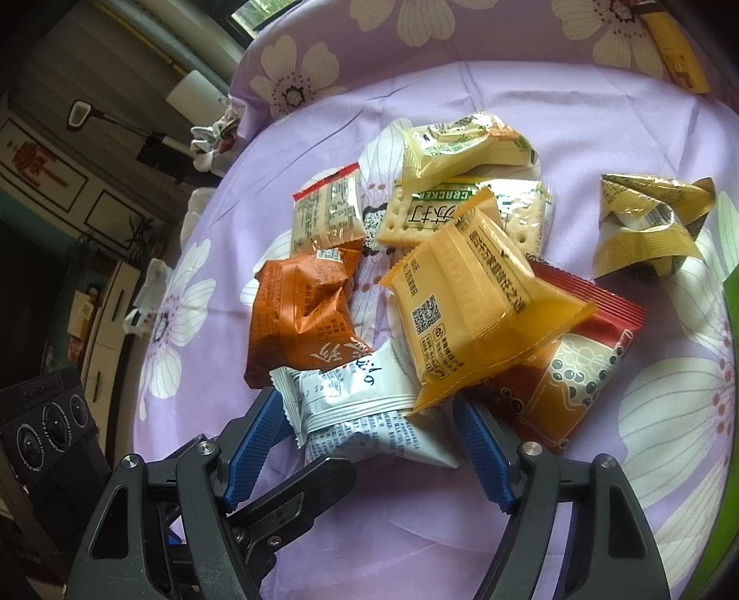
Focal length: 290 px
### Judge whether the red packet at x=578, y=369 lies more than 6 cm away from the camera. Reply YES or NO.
YES

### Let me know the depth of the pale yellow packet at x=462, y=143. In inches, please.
6.0

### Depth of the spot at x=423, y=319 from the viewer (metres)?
0.122

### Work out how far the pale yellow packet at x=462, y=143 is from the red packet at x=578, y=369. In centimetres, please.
14.8

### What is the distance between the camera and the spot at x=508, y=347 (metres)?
0.089

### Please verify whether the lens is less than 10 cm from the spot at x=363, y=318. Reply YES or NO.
NO

